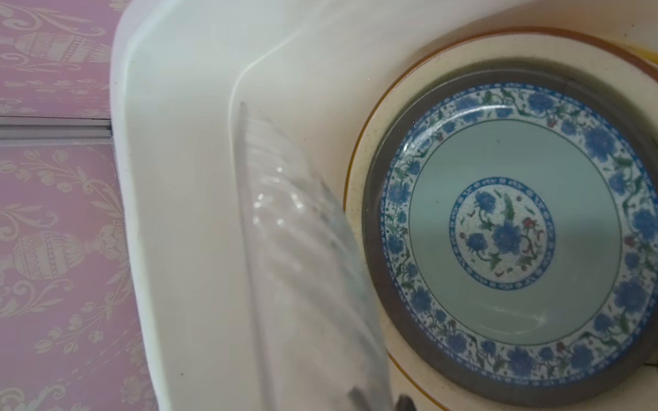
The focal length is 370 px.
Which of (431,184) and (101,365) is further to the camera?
(101,365)

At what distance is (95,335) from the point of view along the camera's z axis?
770 millimetres

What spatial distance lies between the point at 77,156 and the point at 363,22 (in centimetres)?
80.1

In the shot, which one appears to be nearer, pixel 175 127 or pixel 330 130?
pixel 175 127

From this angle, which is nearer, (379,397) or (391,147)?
(379,397)

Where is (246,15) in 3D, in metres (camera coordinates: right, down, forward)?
(-0.027, -0.061, 0.133)

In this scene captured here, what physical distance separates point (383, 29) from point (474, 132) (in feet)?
0.22

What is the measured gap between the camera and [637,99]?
0.402 ft

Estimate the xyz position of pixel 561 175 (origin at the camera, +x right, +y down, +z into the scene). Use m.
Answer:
(0.106, -0.013, 0.157)

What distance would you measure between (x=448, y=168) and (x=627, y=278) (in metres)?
0.09

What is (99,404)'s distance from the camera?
30.03 inches

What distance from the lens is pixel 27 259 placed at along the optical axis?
2.350ft

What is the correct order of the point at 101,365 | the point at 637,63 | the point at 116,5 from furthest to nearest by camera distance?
the point at 101,365
the point at 116,5
the point at 637,63

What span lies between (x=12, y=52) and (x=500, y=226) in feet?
1.83

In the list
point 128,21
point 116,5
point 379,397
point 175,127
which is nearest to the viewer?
point 379,397

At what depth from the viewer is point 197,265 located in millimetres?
199

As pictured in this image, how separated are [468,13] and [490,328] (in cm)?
14.4

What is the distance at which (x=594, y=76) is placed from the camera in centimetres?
13.1

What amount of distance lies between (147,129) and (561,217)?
0.634 feet

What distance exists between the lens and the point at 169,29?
14.1 centimetres

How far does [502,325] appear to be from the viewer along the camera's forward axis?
0.18 m

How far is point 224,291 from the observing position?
0.678 ft

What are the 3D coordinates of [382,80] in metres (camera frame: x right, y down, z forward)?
(0.030, -0.063, 0.198)
